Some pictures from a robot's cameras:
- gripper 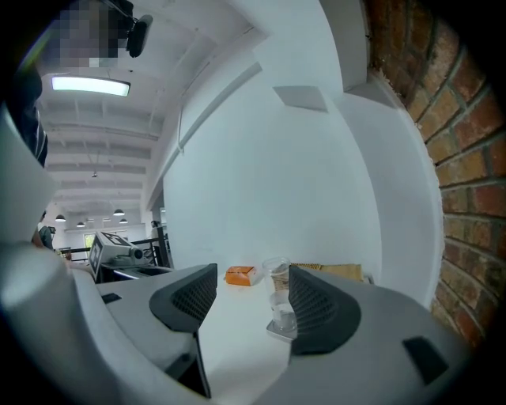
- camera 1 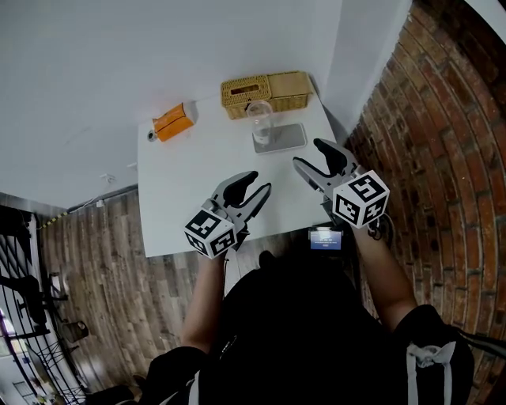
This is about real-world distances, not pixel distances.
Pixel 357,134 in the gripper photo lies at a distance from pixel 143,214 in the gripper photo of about 6177 mm.
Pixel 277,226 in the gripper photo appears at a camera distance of 561 mm.
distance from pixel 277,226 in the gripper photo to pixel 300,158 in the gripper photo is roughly 324 mm
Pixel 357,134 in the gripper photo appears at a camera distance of 244 mm.
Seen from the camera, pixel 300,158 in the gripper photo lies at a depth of 489 mm.
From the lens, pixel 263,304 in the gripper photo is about 367 mm away.
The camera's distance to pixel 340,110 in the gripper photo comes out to 263 mm.
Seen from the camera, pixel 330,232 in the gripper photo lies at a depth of 415 mm.
